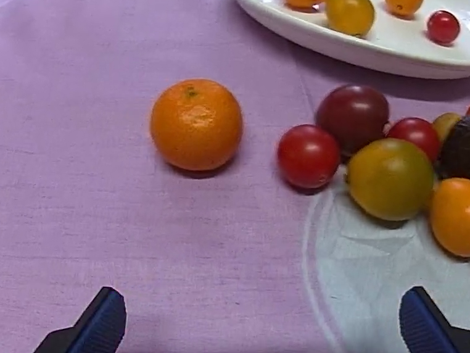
With x increasing to the right across the image, is the x-coordinate of the cherry tomato near x=306, y=151 less than that of the orange near x=197, y=118? No.
Once the image is turned upside down by a half-turn rotation, is the cherry tomato near x=306, y=151 on the left or right of the orange near x=197, y=118? Left.
